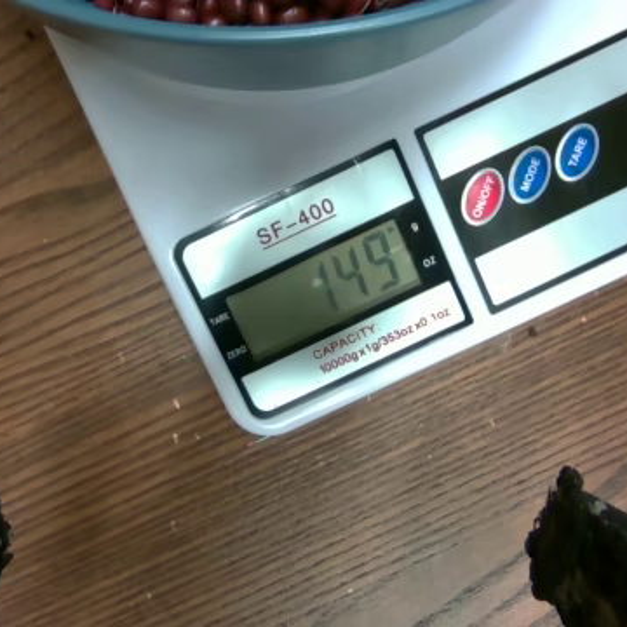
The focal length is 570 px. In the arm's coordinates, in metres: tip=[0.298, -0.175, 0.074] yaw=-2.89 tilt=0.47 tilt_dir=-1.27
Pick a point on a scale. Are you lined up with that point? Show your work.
Scale: at (594, 262)
Where the gripper would land: (285, 435)
Gap right in the picture ~ 0.087 m
Gap up in the picture ~ 0.050 m
Picture right, in the arm's axes = (cos(yaw), sin(yaw)) = (cos(-2.89), sin(-2.89)) = (-0.969, -0.249)
Picture up, in the arm's axes = (-sin(yaw), cos(yaw)) = (0.249, -0.969)
Move = gap right * picture right + gap up * picture up = 0.087 * (-0.969, -0.249) + 0.050 * (0.249, -0.969) = (-0.072, -0.070) m
Goal = tip + move = (0.298, -0.175) + (-0.072, -0.070) = (0.226, -0.245) m
Length of the move = sqrt((-0.072)**2 + (-0.070)**2) = 0.100 m
Lined up (within 0.02 m)? 0.100 >= 0.02, so no
